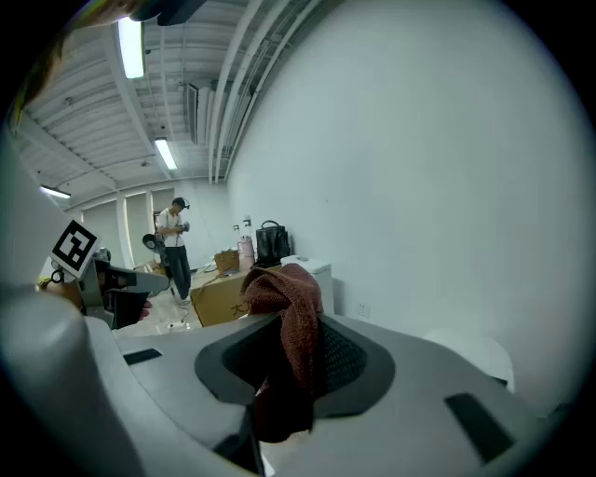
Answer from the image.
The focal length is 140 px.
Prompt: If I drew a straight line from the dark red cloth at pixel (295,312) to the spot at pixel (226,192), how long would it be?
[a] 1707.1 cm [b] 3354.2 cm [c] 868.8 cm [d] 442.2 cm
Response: d

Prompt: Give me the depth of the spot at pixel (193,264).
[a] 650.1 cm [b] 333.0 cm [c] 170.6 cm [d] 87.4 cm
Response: b

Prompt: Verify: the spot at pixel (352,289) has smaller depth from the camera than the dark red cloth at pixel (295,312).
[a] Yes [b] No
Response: b

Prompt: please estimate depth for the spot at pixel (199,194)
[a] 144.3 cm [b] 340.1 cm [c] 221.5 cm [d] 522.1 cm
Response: b

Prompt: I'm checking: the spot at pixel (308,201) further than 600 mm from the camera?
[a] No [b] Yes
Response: b

